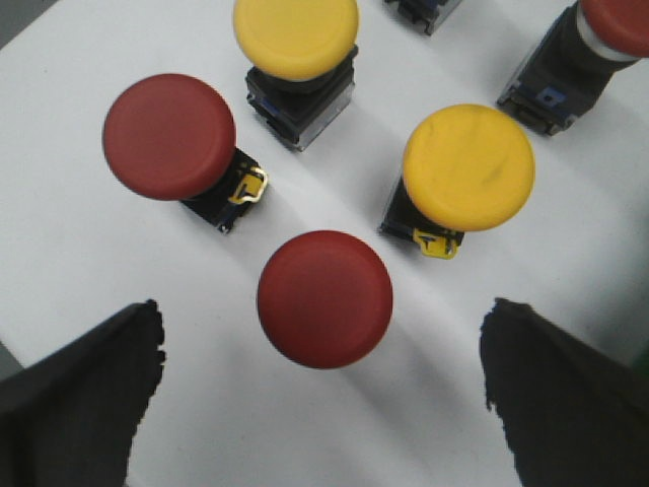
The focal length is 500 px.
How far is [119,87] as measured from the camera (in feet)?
0.74

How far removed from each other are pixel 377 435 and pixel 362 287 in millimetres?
96

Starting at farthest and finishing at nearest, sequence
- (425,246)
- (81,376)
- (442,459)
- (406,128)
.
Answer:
(406,128) > (442,459) > (425,246) > (81,376)

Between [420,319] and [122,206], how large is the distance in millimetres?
137

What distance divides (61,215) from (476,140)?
17.4cm

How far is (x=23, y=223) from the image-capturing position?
0.21 m

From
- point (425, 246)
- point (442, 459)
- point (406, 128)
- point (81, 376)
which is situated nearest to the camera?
point (81, 376)

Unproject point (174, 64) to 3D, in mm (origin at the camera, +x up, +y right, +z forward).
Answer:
(71, -68, 227)

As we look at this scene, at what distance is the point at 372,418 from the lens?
0.20 metres

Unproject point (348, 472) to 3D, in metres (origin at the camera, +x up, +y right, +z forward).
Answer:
(-0.101, 0.009, 0.201)

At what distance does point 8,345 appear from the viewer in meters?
0.21

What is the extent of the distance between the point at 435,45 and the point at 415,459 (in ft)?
0.59

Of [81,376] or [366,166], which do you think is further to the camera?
[366,166]

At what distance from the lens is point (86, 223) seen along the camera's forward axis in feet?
0.71

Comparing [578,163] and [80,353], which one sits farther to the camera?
[578,163]

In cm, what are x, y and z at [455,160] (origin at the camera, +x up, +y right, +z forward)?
(1.7, 3.8, 14.4)

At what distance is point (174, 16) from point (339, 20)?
11.4cm

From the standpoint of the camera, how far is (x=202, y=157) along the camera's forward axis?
143 millimetres

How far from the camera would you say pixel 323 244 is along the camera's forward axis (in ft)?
0.46

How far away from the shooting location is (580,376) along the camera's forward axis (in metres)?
0.08

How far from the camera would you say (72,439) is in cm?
8.0

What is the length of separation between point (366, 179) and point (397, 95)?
0.135 feet

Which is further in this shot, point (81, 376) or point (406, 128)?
point (406, 128)
